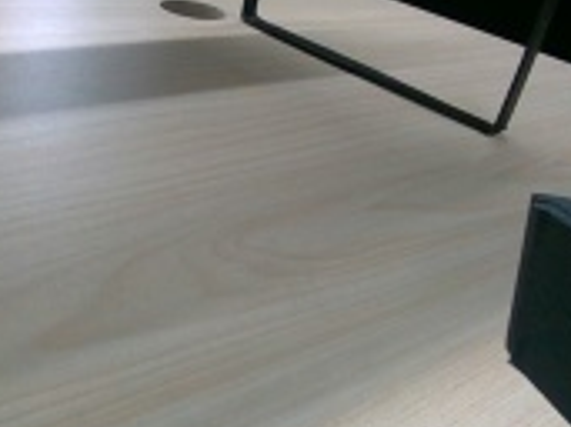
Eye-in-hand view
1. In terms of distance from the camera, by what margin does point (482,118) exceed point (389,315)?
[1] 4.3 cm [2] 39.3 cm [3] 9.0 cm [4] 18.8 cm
[4] 18.8 cm
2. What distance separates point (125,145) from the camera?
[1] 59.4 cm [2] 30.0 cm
[2] 30.0 cm
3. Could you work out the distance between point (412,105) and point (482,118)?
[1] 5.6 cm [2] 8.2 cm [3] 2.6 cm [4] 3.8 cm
[4] 3.8 cm
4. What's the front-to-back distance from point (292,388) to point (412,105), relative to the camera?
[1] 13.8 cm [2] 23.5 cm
[2] 23.5 cm
